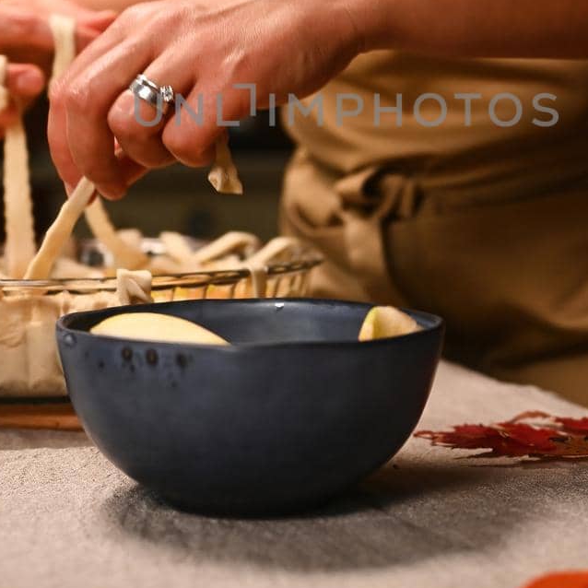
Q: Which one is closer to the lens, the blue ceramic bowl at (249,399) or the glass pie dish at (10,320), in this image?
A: The blue ceramic bowl is nearer.
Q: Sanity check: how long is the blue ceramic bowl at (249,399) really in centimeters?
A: Around 14.3 centimeters, longest side.
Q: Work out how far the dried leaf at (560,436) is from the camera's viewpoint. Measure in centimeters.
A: I'd estimate 87.1 centimeters.
